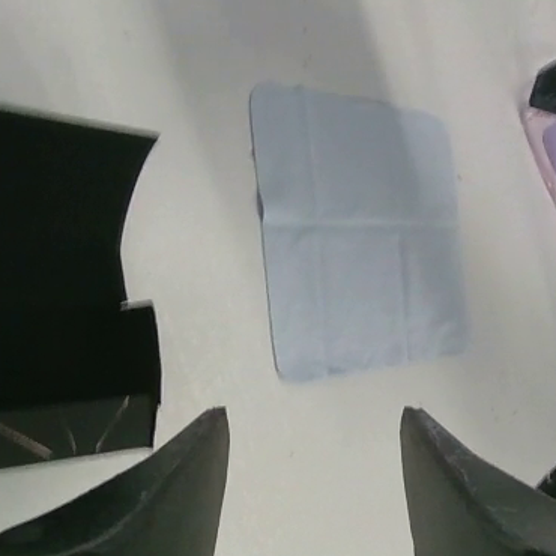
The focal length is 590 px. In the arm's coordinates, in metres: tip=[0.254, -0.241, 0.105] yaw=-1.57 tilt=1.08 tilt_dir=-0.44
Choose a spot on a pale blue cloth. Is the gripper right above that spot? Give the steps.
Pale blue cloth: pixel (355, 173)
Spot straight below the gripper: (162, 395)
Gap right in the picture ~ 0.103 m
Gap up in the picture ~ 0.107 m
Picture right, in the arm's axes = (cos(yaw), sin(yaw)) = (cos(-1.57), sin(-1.57)) = (0.001, -1.000)
Picture up, in the arm's axes = (-sin(yaw), cos(yaw)) = (1.000, 0.001)
Move = gap right * picture right + gap up * picture up = 0.103 * (0.001, -1.000) + 0.107 * (1.000, 0.001) = (0.107, -0.103) m
New position = tip + move = (0.254, -0.241) + (0.107, -0.103) = (0.361, -0.344) m
Distance to move = sqrt(0.107**2 + (-0.103)**2) = 0.149 m
Lined up (within 0.02 m)? 0.149 >= 0.02, so no
